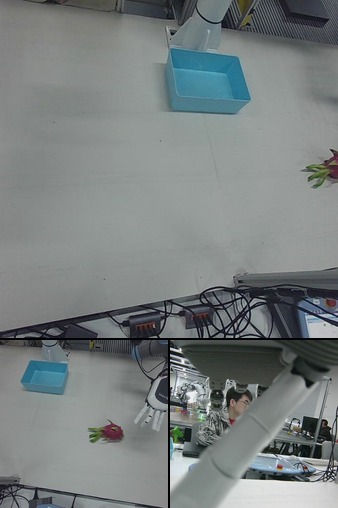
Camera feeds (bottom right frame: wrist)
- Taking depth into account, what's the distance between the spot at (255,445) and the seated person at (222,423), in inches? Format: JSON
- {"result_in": 50.7}
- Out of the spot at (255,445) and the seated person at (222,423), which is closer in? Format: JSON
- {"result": "spot at (255,445)"}
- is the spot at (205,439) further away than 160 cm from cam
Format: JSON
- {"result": false}
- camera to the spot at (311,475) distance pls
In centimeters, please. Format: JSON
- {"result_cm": 112.0}
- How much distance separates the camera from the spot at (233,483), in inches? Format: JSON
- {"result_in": 3.1}
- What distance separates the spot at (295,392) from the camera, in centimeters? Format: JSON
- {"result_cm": 7.9}
